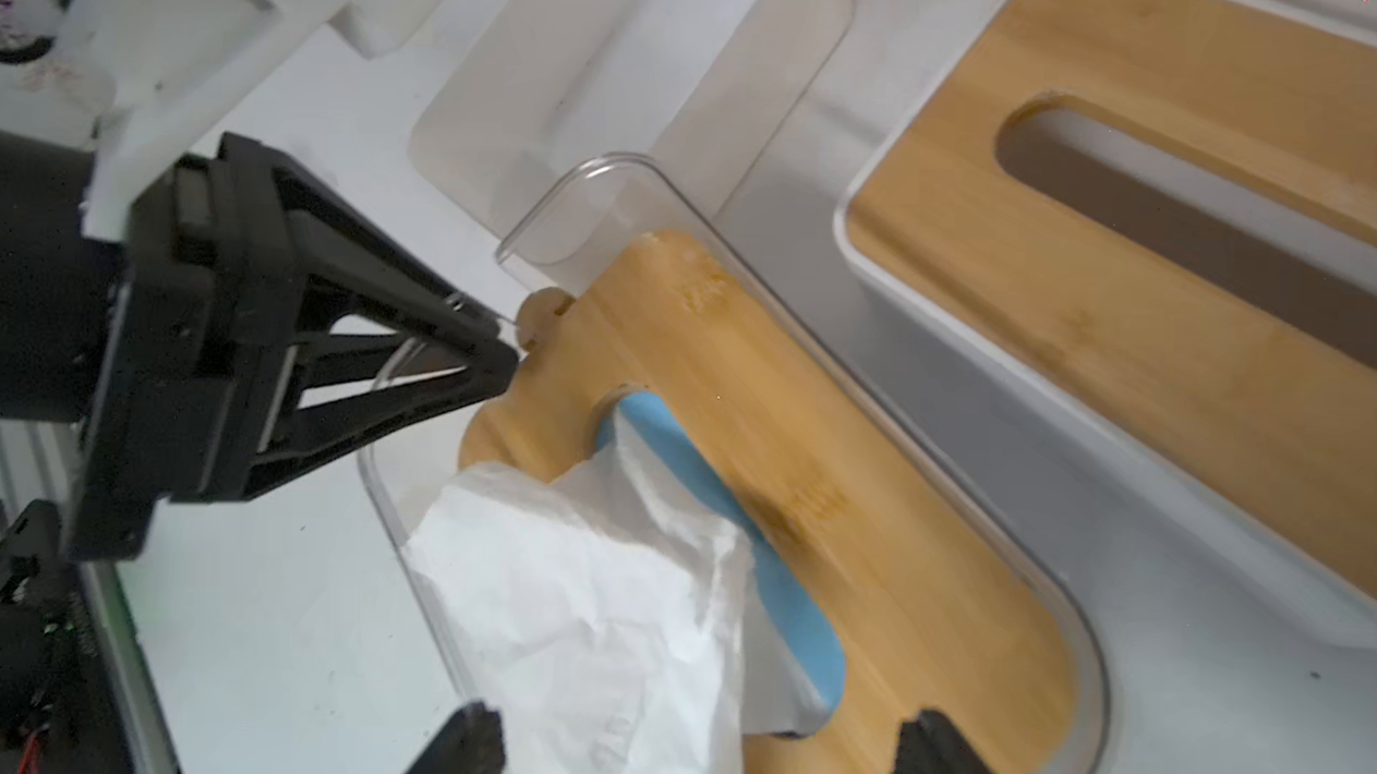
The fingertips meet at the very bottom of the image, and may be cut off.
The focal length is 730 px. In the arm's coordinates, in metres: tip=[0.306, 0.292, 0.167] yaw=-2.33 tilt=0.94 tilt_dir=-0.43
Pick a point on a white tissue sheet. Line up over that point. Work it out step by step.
White tissue sheet: pixel (592, 577)
Where the gripper would land: (838, 719)
Gap right in the picture ~ -0.050 m
Gap up in the picture ~ 0.027 m
Picture right, in the arm's axes = (cos(yaw), sin(yaw)) = (cos(-2.33), sin(-2.33)) = (-0.688, -0.725)
Picture up, in the arm's axes = (-sin(yaw), cos(yaw)) = (0.725, -0.688)
Move = gap right * picture right + gap up * picture up = -0.050 * (-0.688, -0.725) + 0.027 * (0.725, -0.688) = (0.054, 0.018) m
New position = tip + move = (0.306, 0.292) + (0.054, 0.018) = (0.360, 0.310) m
Distance to move = sqrt(0.054**2 + 0.018**2) = 0.057 m
Lined up to begin with (within 0.02 m)? 0.057 >= 0.02, so no
